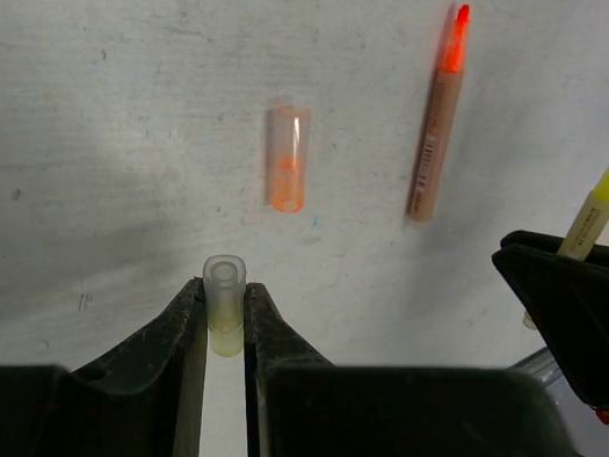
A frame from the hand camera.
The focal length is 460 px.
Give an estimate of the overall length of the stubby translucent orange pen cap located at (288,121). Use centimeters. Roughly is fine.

It measures roughly 4 cm.

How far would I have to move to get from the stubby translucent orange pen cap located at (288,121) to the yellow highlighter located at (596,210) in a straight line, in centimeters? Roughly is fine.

About 14 cm.

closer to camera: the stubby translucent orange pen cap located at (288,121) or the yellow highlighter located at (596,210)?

The closer one is the stubby translucent orange pen cap.

